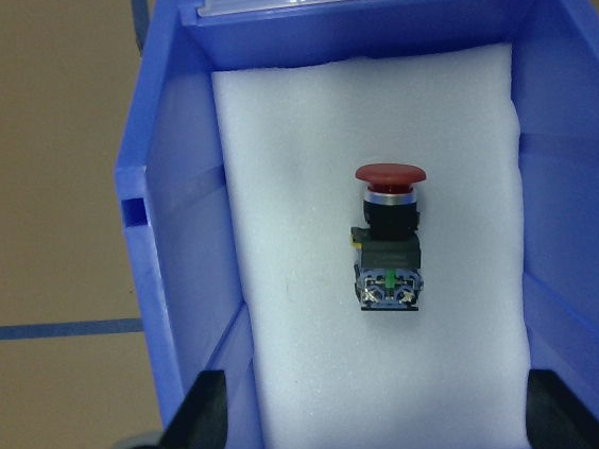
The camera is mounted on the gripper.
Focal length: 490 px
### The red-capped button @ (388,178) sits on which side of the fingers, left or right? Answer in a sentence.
With respect to the fingers, the red-capped button @ (388,178) is located on the right.

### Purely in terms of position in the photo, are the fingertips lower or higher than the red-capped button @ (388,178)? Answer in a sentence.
The fingertips are lower in the photo.

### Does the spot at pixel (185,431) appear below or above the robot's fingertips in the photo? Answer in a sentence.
The spot at pixel (185,431) appears below the robot's fingertips in the photo.

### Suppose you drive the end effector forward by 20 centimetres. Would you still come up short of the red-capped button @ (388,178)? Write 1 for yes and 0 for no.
0

